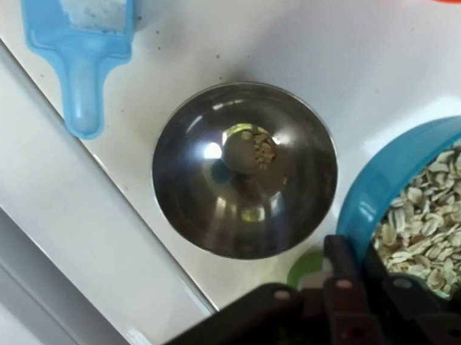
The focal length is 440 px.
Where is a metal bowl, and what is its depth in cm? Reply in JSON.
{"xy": [244, 205], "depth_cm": 33.5}
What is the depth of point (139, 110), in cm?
32.2
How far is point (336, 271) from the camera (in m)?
0.141
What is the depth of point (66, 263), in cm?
37.5
